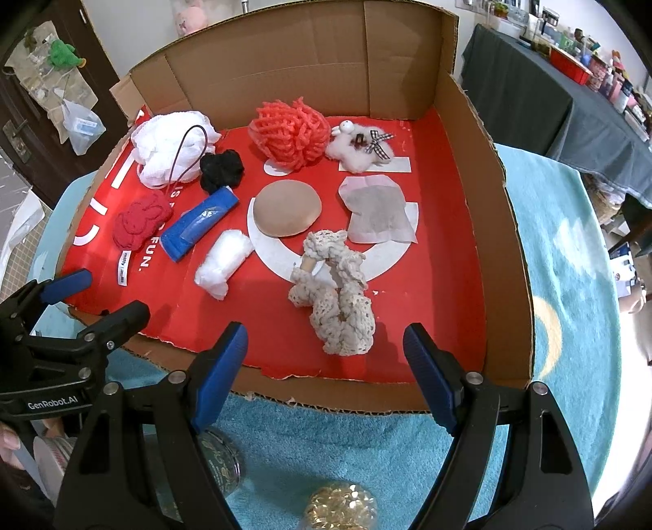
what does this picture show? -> an open cardboard box with a red lining holds an assortment of small soft items, with black and blue gripper jaws in the foreground.
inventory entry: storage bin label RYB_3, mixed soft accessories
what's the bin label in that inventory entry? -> the bin label is RYB_3.
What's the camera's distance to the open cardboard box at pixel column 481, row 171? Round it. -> 12 cm
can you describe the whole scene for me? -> a cardboard box with a red bottom sits on blue fabric, holding things like a coral-coloured bundle, a blue packet, a beige oval pad and a twisted cream fabric loop. black gripper arms with blue tips reach in from the bottom and left. behind it there's a dark door on one side and a cloth-covered table crowded with bottles on the other.
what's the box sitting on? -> a light blue towel or cloth
